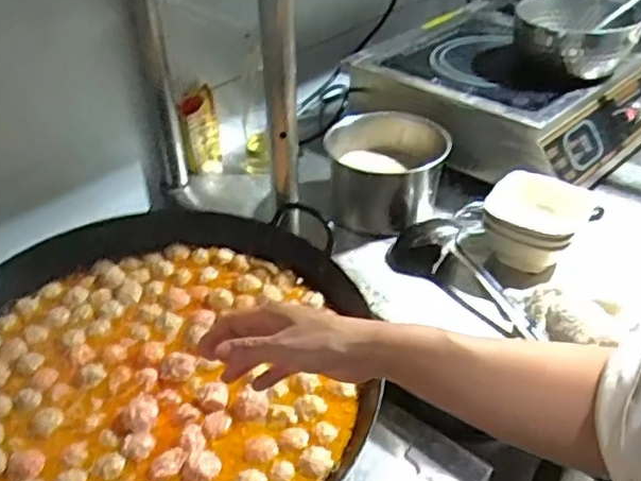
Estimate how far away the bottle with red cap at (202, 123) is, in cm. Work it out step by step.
Opposite edges: (193, 86), (207, 173)
Actual size ≈ 14.4 cm
Apparent size = sqrt((207 - 193)^2 + (173 - 86)^2) = 88 px
Focal length ≈ 610 px
Distance from the camera = focal length * actual size / apparent size = 610 * 14.4 / 88 = 99.8 cm
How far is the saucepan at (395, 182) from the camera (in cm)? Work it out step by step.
Opposite edges: (323, 148), (452, 148)
Actual size ≈ 19.0 cm
Apparent size = 452 - 323 = 129 px
Distance from the camera = focal length * actual size / apparent size = 610 * 19.0 / 129 = 89.8 cm
